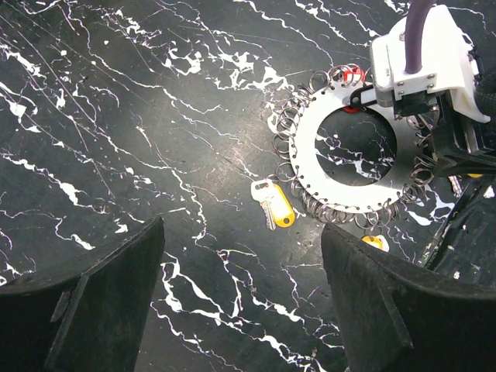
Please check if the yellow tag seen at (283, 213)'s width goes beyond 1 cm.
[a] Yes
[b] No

[a] Yes

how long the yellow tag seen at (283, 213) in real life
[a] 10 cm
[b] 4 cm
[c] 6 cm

[b] 4 cm

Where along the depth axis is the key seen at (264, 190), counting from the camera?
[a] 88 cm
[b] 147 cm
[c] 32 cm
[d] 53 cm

[c] 32 cm

